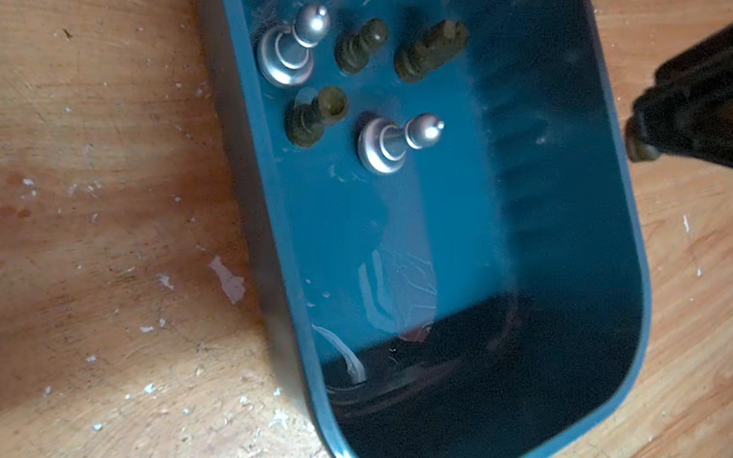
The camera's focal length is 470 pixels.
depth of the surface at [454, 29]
0.218 m
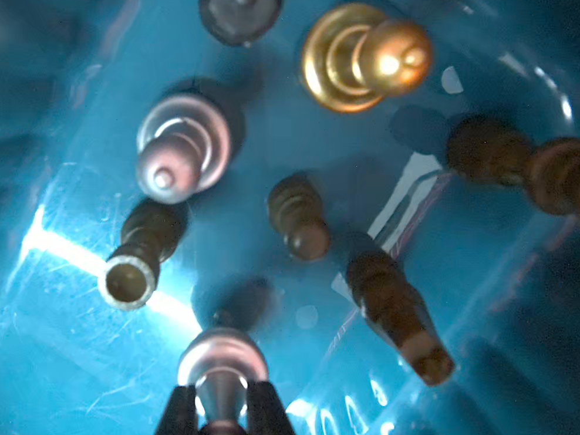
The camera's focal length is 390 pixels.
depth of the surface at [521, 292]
0.134 m
